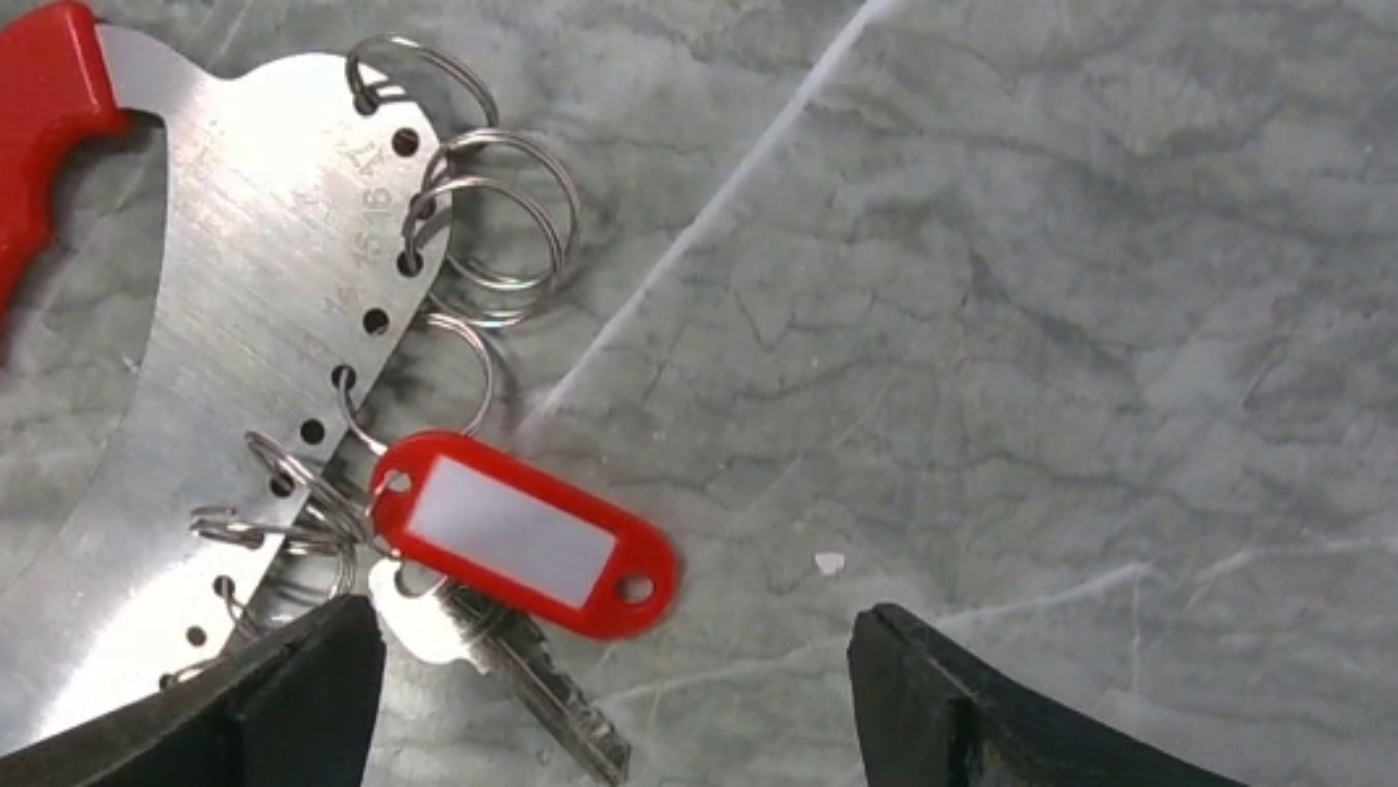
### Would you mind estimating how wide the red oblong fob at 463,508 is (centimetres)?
2.1 centimetres

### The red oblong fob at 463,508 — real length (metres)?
0.049 metres

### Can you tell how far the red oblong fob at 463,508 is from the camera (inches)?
6.1 inches

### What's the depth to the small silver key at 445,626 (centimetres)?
16.7 centimetres

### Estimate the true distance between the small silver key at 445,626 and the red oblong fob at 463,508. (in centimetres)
2.3 centimetres

